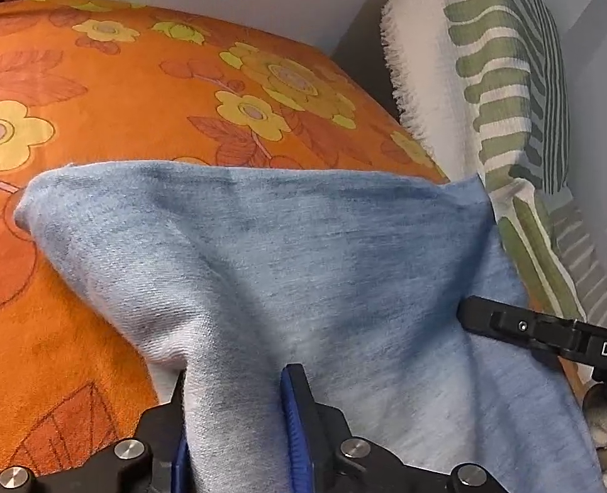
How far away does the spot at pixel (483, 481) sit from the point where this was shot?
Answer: 6.2 centimetres
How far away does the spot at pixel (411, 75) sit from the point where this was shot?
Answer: 50.4 centimetres
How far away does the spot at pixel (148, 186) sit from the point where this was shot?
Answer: 12.1 centimetres
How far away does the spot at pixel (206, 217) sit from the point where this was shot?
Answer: 13.3 centimetres
